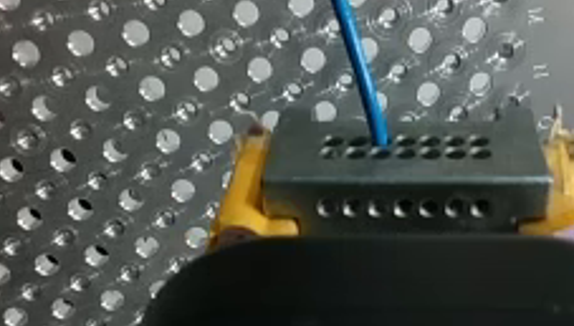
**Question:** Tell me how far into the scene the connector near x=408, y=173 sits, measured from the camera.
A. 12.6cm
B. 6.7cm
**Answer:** A.

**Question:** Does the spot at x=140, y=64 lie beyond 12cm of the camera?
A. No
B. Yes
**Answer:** B.

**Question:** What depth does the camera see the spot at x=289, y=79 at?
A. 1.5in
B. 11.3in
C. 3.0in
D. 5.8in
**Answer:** B.

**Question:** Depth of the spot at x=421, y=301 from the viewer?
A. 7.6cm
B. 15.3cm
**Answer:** A.

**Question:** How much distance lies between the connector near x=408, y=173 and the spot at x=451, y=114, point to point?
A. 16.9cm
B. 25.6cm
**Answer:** A.

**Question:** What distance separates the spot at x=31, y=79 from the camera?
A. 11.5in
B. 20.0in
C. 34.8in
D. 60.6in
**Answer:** A.

